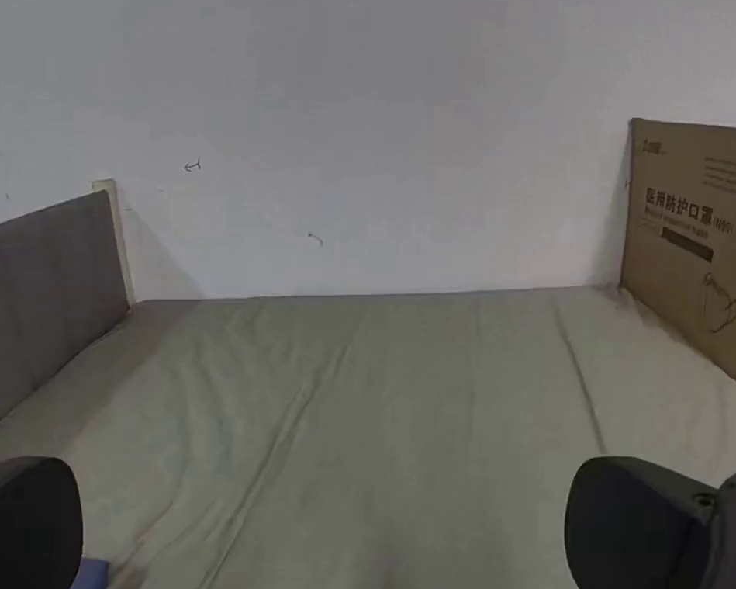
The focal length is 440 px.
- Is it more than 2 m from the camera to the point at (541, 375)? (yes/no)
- No
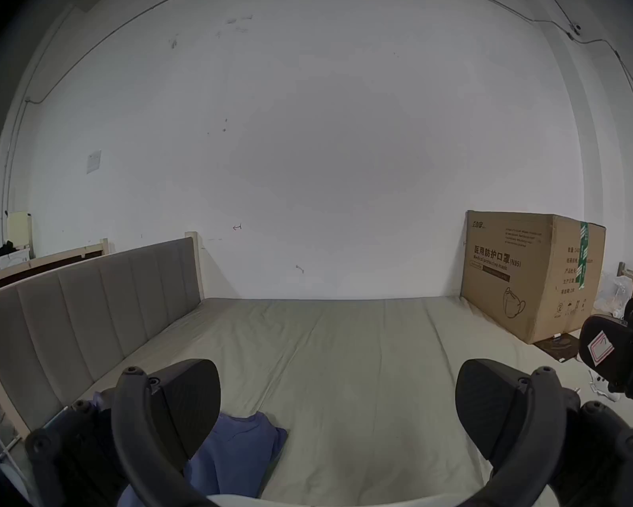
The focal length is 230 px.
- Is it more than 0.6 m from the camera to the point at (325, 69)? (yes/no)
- Yes
